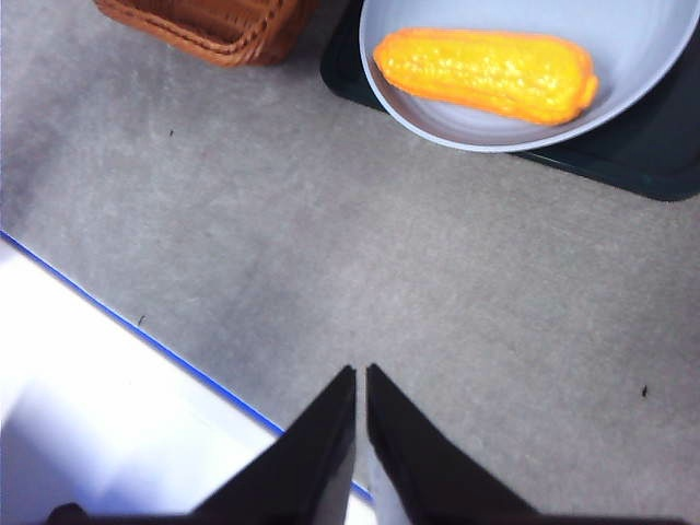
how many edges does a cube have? twelve edges
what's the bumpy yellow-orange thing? a toy ear of corn
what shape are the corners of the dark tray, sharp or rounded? the dark tray's corners are rounded.
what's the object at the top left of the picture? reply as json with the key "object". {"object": "woven basket"}
Estimate how far from the lens the corn @ x=487, y=74 is. Answer in centimeters. 28.2 cm
From end to end, how long is the corn @ x=487, y=74? Answer in centimeters. 13.5 cm
